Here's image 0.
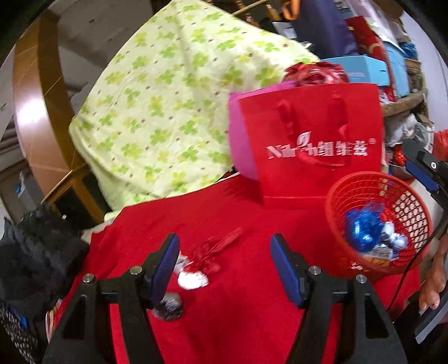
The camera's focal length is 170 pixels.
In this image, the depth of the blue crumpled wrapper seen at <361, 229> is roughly 8 in.
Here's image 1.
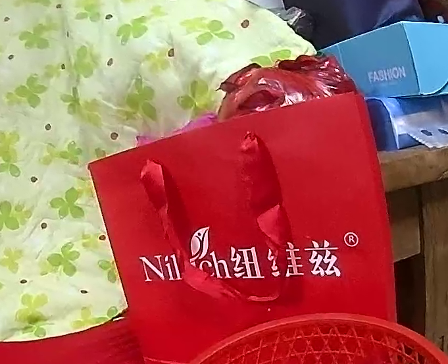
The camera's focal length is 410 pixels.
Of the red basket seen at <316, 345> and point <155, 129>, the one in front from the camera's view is the red basket seen at <316, 345>.
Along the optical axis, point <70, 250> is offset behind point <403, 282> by 18 in.
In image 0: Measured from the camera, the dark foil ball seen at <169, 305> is 13 in away.
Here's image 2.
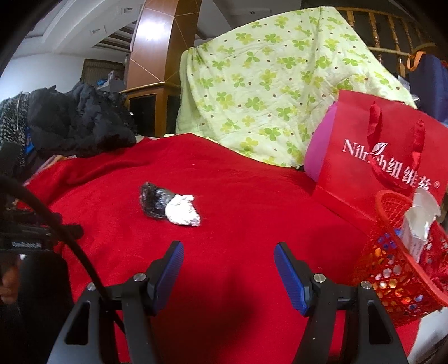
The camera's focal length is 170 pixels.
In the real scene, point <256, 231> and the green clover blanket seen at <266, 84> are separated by 40 in, point to point.
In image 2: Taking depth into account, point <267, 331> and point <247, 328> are 1 in apart.
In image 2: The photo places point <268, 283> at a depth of 8 in.
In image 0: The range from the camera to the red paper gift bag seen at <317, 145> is 14 in.
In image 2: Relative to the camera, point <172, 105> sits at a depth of 42 in.
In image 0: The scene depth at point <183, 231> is 24 in.
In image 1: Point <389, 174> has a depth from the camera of 20 in.
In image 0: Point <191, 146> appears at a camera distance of 39 in.
